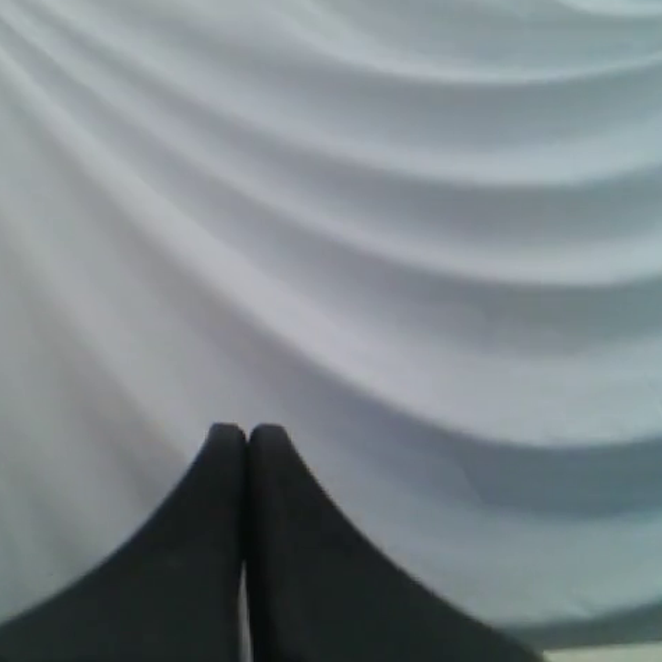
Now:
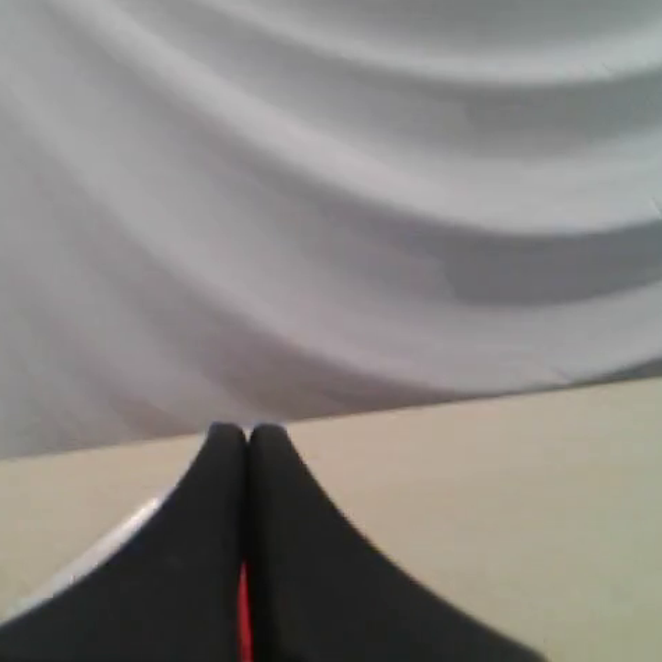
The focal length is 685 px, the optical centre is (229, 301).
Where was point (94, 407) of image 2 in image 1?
hidden
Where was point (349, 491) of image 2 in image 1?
out of view
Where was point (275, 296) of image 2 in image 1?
hidden
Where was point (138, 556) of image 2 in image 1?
on the gripper
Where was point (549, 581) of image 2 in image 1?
out of view
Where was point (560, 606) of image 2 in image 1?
out of view
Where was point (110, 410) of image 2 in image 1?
hidden
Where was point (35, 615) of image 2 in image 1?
on the gripper
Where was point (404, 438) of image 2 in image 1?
out of view
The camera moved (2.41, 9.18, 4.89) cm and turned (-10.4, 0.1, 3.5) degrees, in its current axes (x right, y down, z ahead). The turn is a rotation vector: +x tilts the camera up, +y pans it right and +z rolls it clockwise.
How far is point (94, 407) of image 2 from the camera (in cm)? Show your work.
In image 1: hidden, so can't triangulate
Depth ≈ 87.5 cm
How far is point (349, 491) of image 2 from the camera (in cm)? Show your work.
In image 1: out of view, so can't triangulate
Depth ≈ 58.2 cm
